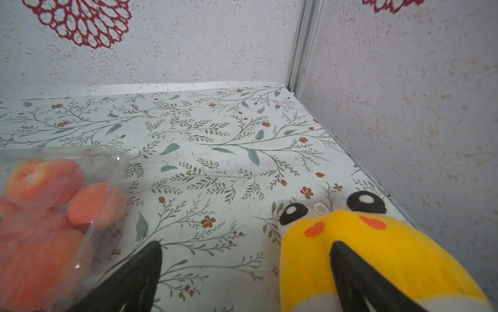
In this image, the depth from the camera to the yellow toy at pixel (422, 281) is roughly 8.0 cm.
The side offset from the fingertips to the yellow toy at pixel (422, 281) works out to 8.1 cm right.
